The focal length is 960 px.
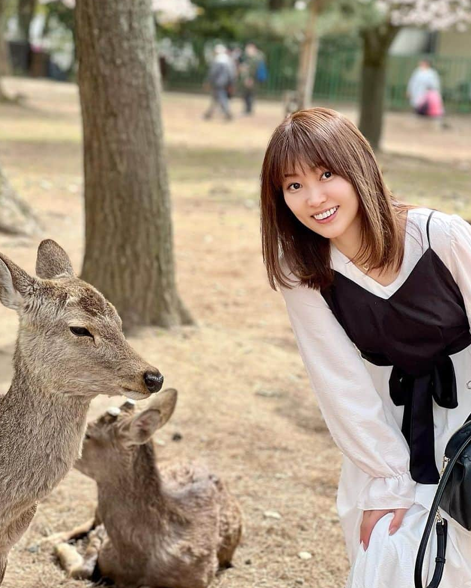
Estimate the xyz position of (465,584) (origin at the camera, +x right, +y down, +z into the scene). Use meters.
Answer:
(0.64, 0.81, 2.71)

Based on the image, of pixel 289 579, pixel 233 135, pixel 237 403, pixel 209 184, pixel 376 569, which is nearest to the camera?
pixel 376 569

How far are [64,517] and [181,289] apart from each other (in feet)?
12.5

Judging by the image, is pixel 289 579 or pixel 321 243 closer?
pixel 321 243

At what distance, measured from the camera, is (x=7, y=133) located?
1791 centimetres

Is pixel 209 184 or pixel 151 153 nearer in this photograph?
pixel 151 153

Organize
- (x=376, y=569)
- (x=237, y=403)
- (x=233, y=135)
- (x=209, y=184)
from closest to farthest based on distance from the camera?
1. (x=376, y=569)
2. (x=237, y=403)
3. (x=209, y=184)
4. (x=233, y=135)

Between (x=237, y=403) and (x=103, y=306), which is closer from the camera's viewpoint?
(x=103, y=306)

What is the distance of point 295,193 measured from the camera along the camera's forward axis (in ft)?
9.35

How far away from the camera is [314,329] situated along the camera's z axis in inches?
117

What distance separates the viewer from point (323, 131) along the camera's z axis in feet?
9.18

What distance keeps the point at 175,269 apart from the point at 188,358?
241cm

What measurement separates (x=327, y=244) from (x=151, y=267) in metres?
3.55

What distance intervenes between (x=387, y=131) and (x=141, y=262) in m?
18.7

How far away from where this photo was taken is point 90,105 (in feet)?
20.3

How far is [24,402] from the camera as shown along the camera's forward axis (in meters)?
2.89

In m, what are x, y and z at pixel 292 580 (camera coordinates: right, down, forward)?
(0.24, 1.20, 4.05)

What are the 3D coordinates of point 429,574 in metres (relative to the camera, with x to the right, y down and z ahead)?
(0.54, 0.78, 2.70)

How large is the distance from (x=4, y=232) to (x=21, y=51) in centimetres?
2864

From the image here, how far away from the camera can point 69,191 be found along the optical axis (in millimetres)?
12371

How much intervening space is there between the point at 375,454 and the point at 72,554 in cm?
177

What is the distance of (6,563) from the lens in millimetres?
3023

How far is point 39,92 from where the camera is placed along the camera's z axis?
27.5 m
